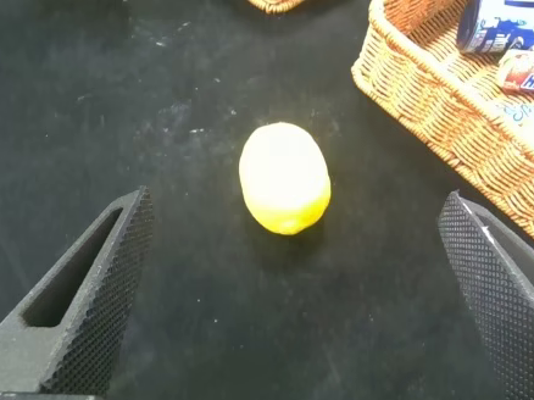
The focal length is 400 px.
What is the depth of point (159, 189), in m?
0.313
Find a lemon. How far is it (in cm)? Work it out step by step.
Pixel: (284, 175)
Edges: (270, 124), (297, 232)
Span in pixels = sqrt((297 - 270)**2 + (232 - 124)**2) = 111 px
Actual span ~ 7.9 cm
Depth = focal length * actual span / span in pixels = 400 * 7.9 / 111 = 28.5 cm
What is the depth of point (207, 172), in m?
0.320
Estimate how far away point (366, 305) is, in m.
0.281
